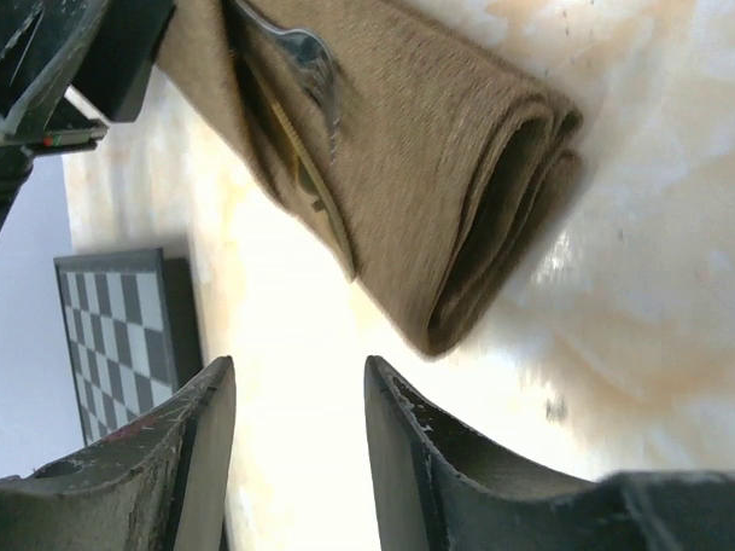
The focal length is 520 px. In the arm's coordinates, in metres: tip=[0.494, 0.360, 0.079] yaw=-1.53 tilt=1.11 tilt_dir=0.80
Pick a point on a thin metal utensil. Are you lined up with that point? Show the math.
Thin metal utensil: pixel (311, 61)
Where the gripper would land if lowered straight down: (422, 340)
Gap right in the picture ≈ -0.031 m
Gap up in the picture ≈ 0.092 m
Picture right, in the arm's axes = (cos(yaw), sin(yaw)) = (cos(-1.53), sin(-1.53)) = (0.041, -0.999)
Picture up, in the arm's axes = (-sin(yaw), cos(yaw)) = (0.999, 0.041)
Move = gap right · picture right + gap up · picture up = -0.031 · (0.041, -0.999) + 0.092 · (0.999, 0.041) = (0.091, 0.035) m
Goal = tip + move = (0.494, 0.360) + (0.091, 0.035) = (0.585, 0.395) m
Distance to move = √(0.091² + 0.035²) = 0.097 m
Lined up (within 0.02 m)? 0.097 ≥ 0.02, so no
